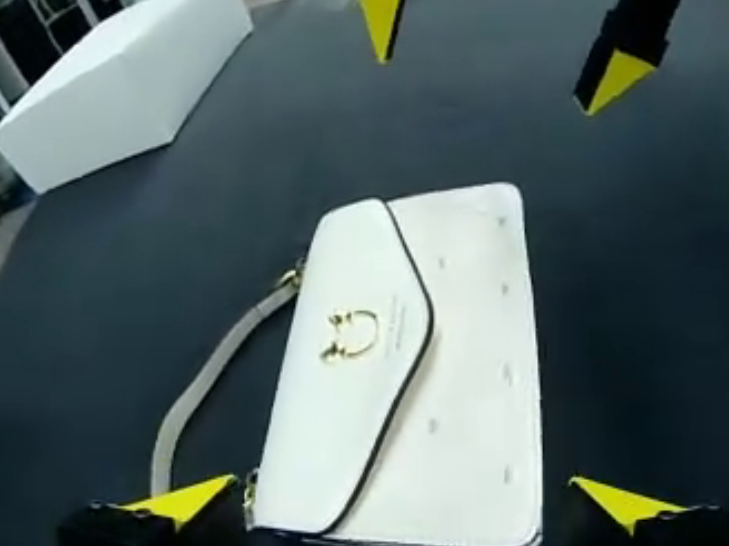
Answer this for the image: the spot at (x=265, y=85) closer to the camera than the grey strap near (x=207, y=385)?
[A] No
[B] Yes

A

The gold clasp near (x=347, y=331) is how far from the camera?
[A] 46 cm
[B] 88 cm
[C] 24 cm

C

So how far away from us is the spot at (x=492, y=29) in this picture?
[A] 94 cm
[B] 55 cm
[C] 32 cm
[D] 19 cm

B

Tell me the distance from the viewpoint to the spot at (x=18, y=456).
[A] 54 cm
[B] 32 cm
[C] 156 cm
[D] 92 cm

B

